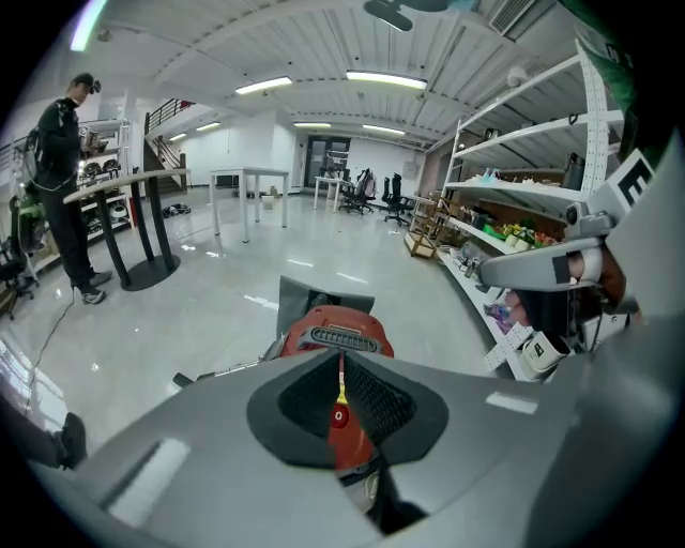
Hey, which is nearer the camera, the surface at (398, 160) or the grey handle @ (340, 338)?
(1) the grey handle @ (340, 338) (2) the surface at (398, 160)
1
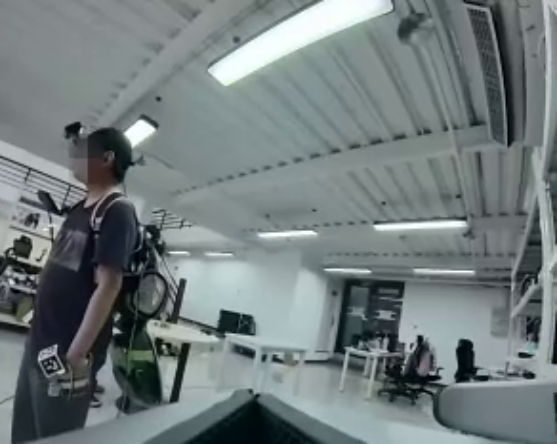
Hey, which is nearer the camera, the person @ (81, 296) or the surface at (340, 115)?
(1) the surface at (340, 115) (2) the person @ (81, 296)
2
